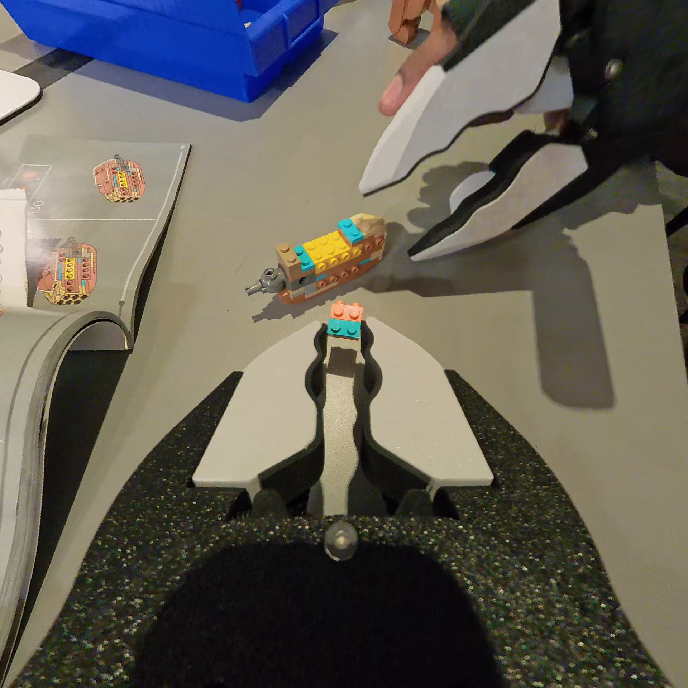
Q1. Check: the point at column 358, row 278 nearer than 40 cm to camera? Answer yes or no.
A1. Yes.

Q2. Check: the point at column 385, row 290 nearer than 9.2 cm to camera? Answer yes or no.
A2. No.

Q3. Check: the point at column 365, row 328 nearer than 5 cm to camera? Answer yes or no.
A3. No.

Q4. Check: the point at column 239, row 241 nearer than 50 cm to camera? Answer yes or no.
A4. Yes.

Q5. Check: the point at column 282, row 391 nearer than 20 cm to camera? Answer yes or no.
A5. Yes.

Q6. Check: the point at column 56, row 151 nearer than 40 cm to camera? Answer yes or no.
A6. Yes.

